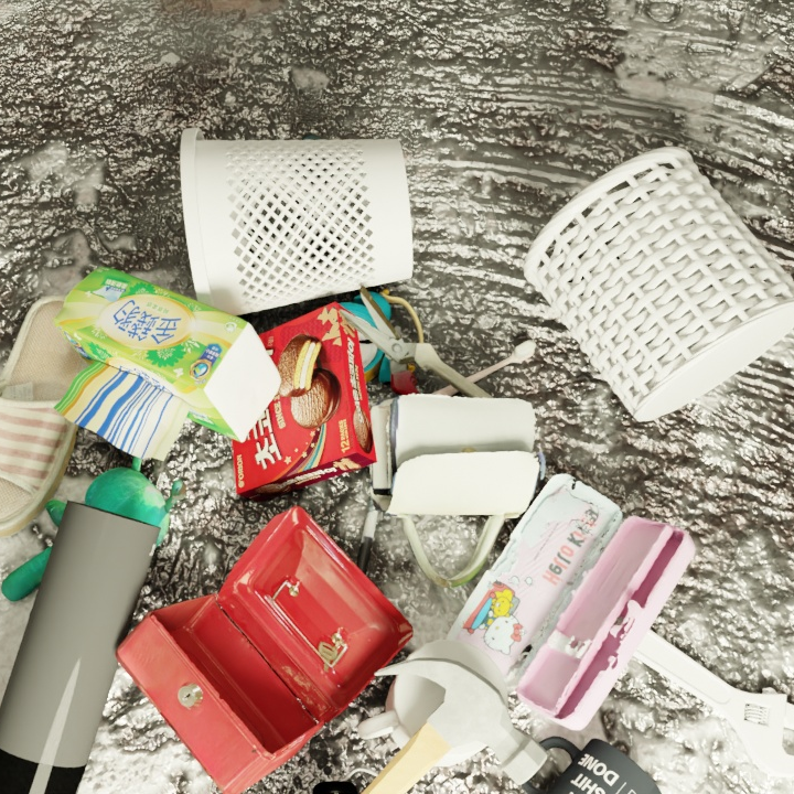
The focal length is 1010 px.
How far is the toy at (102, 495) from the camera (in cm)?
92.4
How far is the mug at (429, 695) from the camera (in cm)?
84.6
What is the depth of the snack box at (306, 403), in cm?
95.6
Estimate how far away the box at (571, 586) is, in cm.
89.9
